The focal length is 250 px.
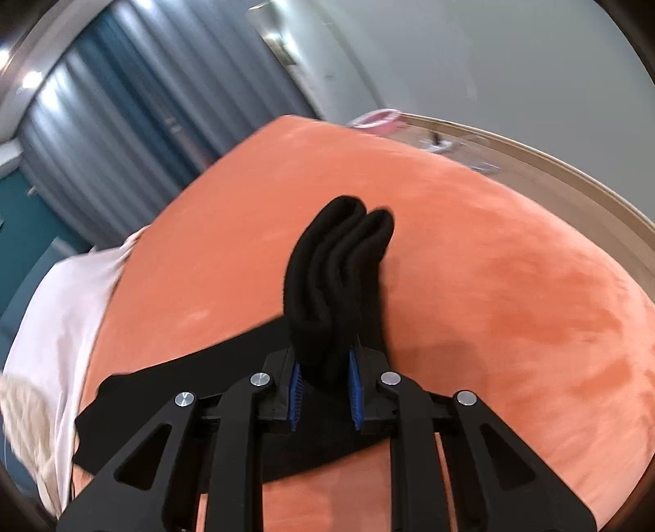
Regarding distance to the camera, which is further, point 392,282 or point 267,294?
point 267,294

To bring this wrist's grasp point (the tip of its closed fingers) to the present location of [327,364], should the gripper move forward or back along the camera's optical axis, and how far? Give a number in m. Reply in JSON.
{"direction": "back", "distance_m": 0.023}

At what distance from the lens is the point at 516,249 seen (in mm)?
147

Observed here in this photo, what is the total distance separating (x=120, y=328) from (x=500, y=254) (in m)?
0.824

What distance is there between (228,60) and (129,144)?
0.989m

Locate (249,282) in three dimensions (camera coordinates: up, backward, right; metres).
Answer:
(-0.020, -0.302, -0.094)

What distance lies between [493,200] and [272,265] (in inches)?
9.86

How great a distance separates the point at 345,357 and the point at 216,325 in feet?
0.754

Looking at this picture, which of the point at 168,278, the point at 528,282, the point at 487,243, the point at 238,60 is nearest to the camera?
the point at 528,282

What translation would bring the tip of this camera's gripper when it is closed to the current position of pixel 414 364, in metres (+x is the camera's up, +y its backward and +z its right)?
(-0.025, -0.013, 0.055)

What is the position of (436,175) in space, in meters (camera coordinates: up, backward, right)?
(0.101, -0.248, 0.123)

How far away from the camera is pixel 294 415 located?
68 millimetres

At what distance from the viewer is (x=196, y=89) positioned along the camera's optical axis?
1305mm

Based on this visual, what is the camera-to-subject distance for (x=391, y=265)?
0.202 m

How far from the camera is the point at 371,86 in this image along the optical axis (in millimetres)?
1618

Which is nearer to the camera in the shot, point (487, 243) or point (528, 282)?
point (528, 282)

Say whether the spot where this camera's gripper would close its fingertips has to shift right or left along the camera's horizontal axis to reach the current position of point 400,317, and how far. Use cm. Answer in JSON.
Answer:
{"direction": "right", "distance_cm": 5.1}

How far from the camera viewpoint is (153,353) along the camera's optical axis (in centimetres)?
33.7

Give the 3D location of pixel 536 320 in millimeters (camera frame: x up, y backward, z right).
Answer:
(-34, -112, 130)

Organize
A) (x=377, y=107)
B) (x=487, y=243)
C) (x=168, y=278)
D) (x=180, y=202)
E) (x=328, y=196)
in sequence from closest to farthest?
(x=487, y=243), (x=328, y=196), (x=168, y=278), (x=180, y=202), (x=377, y=107)

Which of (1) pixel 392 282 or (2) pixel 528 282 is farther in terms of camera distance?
(1) pixel 392 282

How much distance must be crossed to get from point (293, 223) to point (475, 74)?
1.151m

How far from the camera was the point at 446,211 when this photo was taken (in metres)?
0.207

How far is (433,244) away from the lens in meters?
0.193

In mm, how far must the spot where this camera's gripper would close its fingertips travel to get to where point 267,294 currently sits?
154

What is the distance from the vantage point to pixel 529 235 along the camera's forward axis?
147mm

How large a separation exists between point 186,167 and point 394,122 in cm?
160.8
